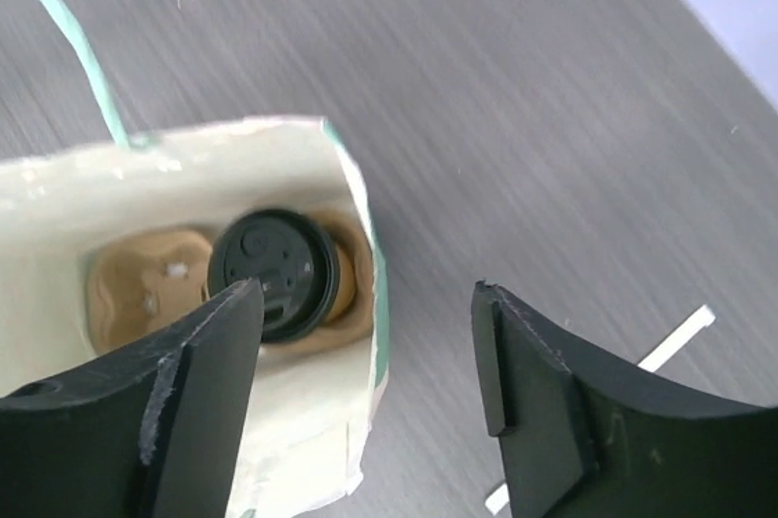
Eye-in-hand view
What is the fingertip distance to the thin white strip @ (702, 318)? Give it in centimetres. Answer in JSON. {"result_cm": 40.3}
